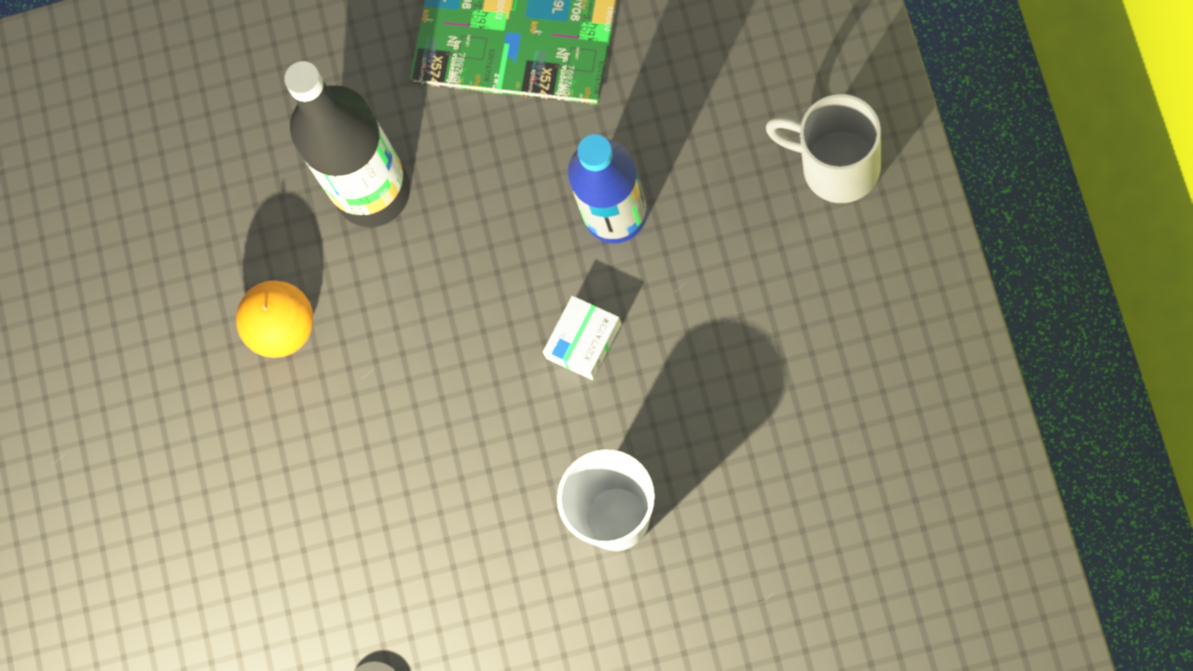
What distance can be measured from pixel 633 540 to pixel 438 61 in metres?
0.531

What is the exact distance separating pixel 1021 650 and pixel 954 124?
1029 millimetres

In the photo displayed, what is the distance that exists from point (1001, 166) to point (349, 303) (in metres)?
1.027

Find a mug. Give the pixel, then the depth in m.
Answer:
(835, 146), 2.341 m

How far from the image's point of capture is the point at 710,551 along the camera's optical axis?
7.394ft

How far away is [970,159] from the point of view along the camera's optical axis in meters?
3.049

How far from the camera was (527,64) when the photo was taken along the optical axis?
2.393 metres

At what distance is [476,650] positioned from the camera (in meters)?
2.254

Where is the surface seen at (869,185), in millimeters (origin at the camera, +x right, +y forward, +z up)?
(259, 2312, 142)

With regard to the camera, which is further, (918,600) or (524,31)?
(524,31)

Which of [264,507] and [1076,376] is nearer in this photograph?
[264,507]

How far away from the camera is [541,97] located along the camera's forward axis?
2.393 m

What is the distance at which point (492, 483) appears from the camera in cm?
229.5

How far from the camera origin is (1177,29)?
226.3 centimetres

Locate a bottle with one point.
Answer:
(607, 189)

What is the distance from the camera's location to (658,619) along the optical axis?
7.357 ft

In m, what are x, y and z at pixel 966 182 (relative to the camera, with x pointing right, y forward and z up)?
(0.463, 3.041, 0.192)

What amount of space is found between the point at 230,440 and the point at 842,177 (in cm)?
63.4

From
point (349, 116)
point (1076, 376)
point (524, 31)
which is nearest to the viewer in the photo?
point (349, 116)
